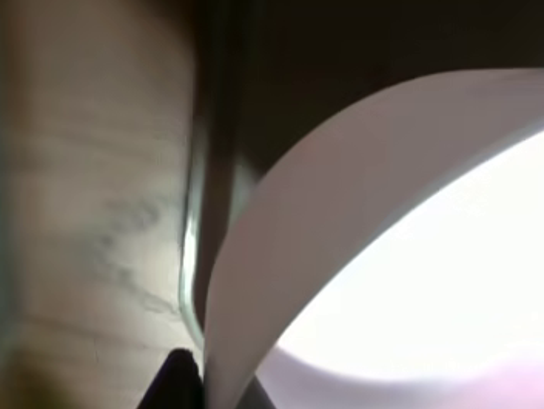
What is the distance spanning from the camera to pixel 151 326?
0.190 meters

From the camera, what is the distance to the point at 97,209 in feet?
0.547

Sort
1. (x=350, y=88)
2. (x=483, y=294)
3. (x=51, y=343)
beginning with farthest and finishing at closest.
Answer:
(x=51, y=343)
(x=350, y=88)
(x=483, y=294)

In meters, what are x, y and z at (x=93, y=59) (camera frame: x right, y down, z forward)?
(-0.055, -0.044, 0.146)

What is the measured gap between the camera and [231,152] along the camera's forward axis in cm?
16.4

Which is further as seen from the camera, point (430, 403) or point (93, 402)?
point (93, 402)

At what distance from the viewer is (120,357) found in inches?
7.68

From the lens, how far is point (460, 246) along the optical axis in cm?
13.6

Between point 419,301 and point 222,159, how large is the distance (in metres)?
0.073

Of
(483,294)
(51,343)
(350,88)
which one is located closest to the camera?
(483,294)

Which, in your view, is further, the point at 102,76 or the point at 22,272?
the point at 22,272

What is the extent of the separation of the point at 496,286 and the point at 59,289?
0.468ft

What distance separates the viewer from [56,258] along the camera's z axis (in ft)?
0.567

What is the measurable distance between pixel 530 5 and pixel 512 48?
0.013m

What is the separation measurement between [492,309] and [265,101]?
0.086 m

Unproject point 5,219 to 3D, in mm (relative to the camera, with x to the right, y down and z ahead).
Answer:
(-93, 5, 163)

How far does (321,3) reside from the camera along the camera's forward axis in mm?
149

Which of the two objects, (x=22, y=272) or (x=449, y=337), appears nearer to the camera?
(x=449, y=337)

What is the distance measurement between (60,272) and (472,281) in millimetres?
134

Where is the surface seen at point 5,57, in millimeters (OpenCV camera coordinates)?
(-81, -45, 142)

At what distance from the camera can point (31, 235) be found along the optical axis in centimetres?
16.8

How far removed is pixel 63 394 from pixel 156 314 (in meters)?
0.058

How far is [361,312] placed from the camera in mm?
139
